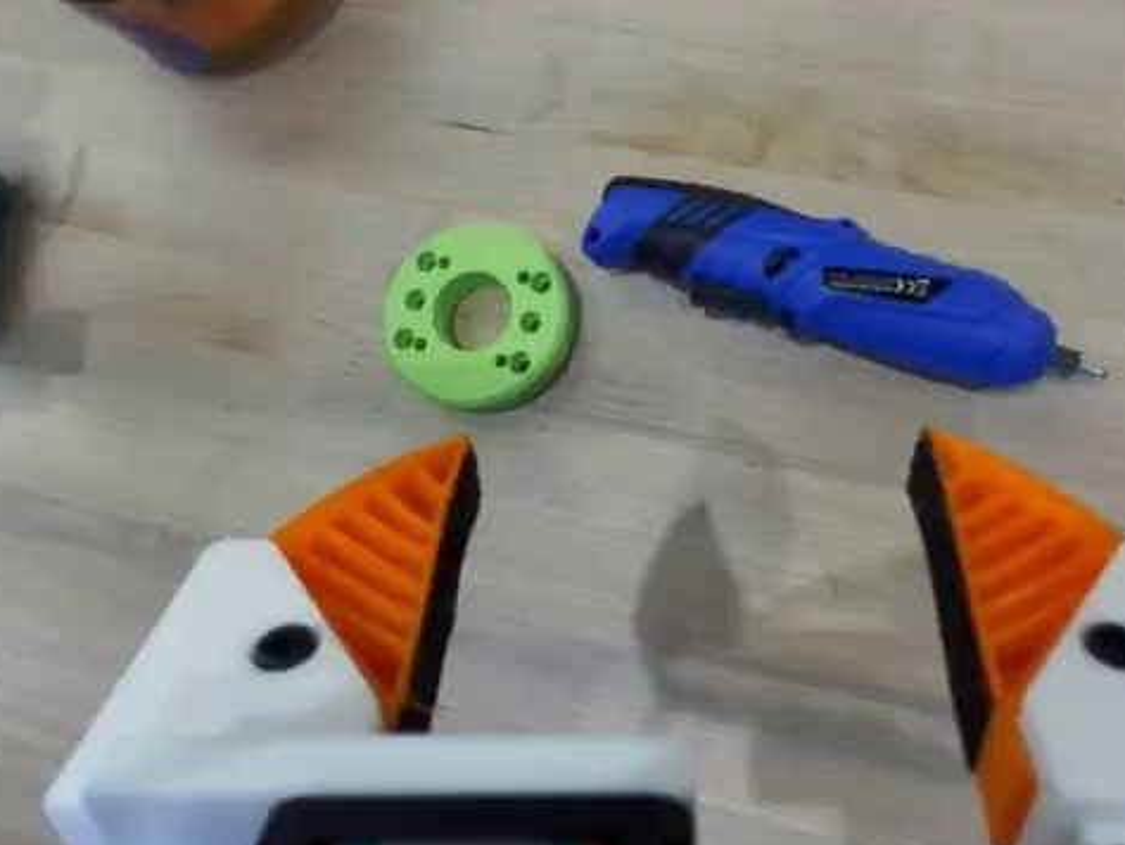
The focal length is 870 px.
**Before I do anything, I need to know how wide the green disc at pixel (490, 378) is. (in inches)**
Probably around 3.4 in.

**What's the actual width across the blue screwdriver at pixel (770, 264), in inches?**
Approximately 1.9 in.

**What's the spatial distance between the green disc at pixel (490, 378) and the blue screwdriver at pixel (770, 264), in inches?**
Estimated: 5.3 in.

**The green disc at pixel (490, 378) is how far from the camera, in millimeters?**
Its depth is about 392 mm.

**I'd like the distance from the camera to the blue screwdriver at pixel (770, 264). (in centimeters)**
It's about 36.5 cm away.

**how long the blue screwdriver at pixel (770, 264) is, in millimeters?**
Approximately 218 mm.

